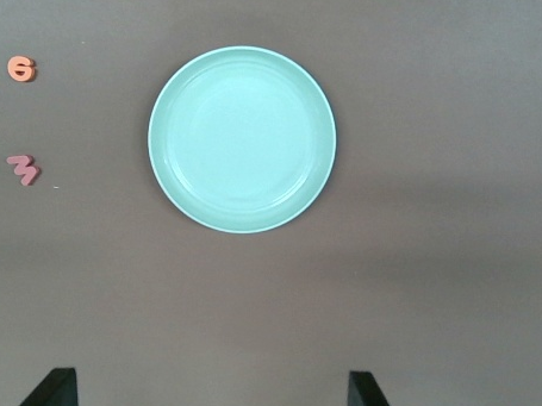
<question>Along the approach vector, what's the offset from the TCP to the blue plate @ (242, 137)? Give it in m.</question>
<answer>0.356</answer>
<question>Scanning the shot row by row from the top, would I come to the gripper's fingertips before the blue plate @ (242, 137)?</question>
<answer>no</answer>
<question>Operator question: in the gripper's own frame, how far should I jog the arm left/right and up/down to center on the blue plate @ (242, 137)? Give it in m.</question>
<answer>right 0.009, then up 0.103</answer>
